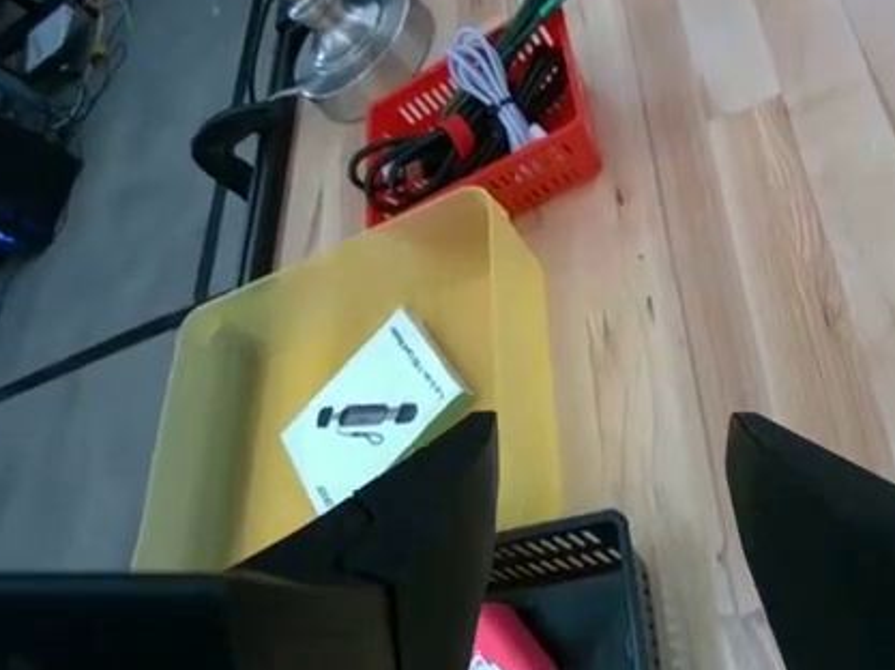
Along the gripper's pointing direction, the yellow bin near x=447, y=265 lies ahead of the fingertips by 33.5 cm.
To reach the yellow bin near x=447, y=265, the hand has to go left.
In the left-right direction, the red basket near x=556, y=164 is displaced from the claw by 1.0 cm left.
Along the gripper's pointing direction, the red basket near x=556, y=164 lies ahead of the fingertips by 31.4 cm.
